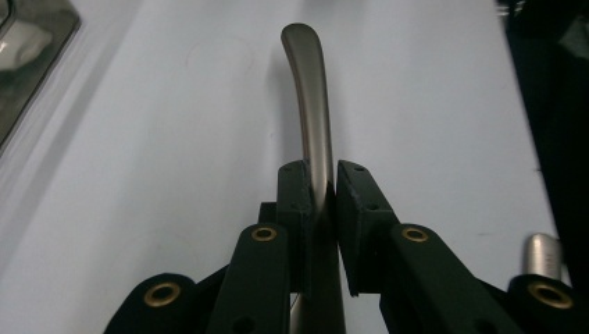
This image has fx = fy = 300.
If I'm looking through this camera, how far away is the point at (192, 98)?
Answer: 6.6 in
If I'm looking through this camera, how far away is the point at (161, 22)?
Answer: 7.6 in
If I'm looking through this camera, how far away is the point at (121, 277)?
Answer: 5.0 in
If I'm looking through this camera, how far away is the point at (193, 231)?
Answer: 5.4 in
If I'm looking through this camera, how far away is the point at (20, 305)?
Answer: 4.9 in
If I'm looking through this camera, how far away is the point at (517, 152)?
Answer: 6.0 in
